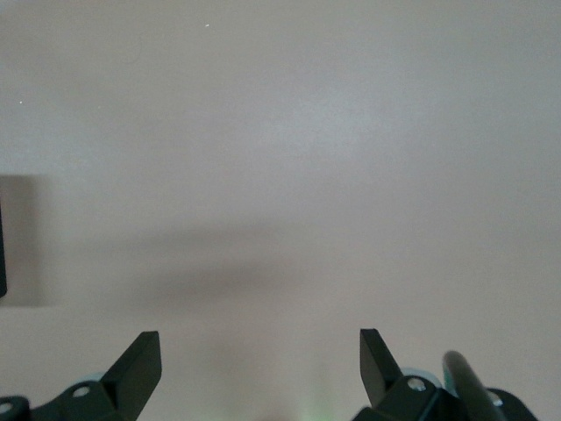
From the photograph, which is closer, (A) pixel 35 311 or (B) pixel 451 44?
(B) pixel 451 44

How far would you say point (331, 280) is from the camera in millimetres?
660

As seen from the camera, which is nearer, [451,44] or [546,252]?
[451,44]

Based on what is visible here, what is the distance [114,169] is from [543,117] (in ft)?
2.64

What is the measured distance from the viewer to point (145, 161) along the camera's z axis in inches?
24.76

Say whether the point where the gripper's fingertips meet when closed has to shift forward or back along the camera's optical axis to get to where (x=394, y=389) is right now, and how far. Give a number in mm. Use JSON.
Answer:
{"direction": "back", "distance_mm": 62}

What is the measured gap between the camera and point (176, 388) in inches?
26.98

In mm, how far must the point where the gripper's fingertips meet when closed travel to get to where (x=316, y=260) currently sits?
498

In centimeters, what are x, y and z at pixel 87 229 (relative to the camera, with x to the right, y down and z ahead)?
(-37.4, 3.3, 64.4)

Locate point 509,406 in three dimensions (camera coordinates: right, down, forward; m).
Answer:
(0.063, 0.054, 0.093)

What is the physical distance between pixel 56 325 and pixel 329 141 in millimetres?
644

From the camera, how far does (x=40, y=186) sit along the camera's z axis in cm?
63.3

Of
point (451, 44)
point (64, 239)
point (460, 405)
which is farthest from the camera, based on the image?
point (64, 239)

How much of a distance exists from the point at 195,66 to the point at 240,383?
621 mm

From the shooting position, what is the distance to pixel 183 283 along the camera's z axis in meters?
0.66

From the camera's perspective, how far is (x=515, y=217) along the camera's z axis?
0.65 m

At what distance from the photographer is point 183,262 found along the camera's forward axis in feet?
2.14

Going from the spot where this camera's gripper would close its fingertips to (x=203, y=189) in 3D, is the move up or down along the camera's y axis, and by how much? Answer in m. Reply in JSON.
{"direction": "up", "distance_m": 0.101}

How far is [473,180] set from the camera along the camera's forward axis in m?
0.64

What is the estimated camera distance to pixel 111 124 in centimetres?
62.0

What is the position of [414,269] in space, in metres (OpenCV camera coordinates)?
(0.256, 0.112, 0.658)

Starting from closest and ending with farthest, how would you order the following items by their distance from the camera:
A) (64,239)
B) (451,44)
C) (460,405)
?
(460,405) < (451,44) < (64,239)

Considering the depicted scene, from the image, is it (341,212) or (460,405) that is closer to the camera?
(460,405)

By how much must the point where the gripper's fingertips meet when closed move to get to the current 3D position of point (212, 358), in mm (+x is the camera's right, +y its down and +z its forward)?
(-130, 234, 514)

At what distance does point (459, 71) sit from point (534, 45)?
0.14 metres

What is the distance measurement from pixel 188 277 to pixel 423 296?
0.46 meters

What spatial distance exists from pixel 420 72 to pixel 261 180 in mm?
349
